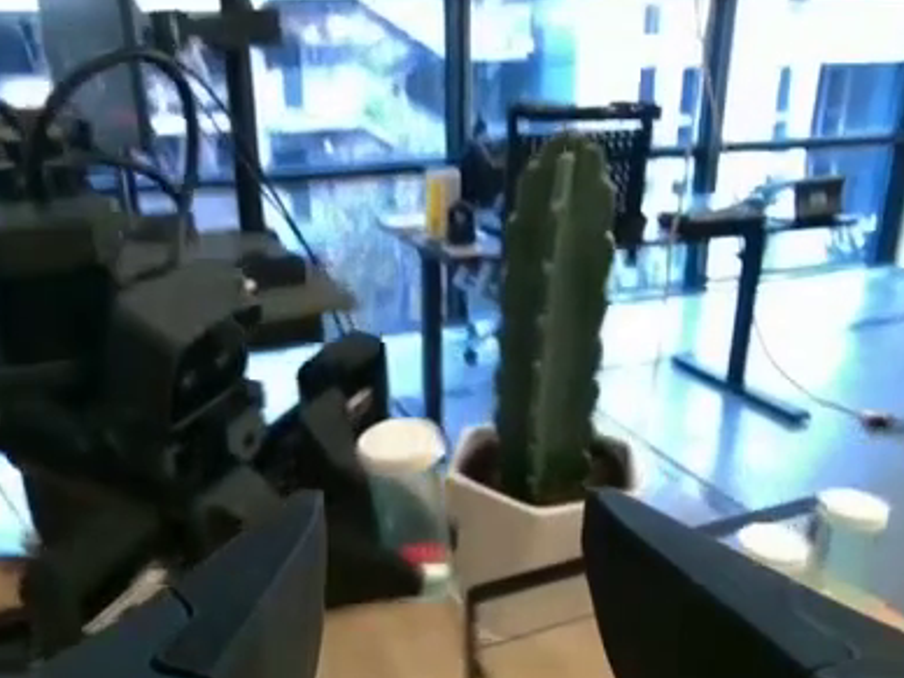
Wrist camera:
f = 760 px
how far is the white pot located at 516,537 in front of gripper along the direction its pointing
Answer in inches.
12.6 inches
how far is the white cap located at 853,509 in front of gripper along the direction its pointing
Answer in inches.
7.4 inches
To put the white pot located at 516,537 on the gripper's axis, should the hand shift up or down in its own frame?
Down
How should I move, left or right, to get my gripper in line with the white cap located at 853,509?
Right
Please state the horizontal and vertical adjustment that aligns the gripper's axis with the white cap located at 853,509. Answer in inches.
Right 7.3 inches and down 4.2 inches
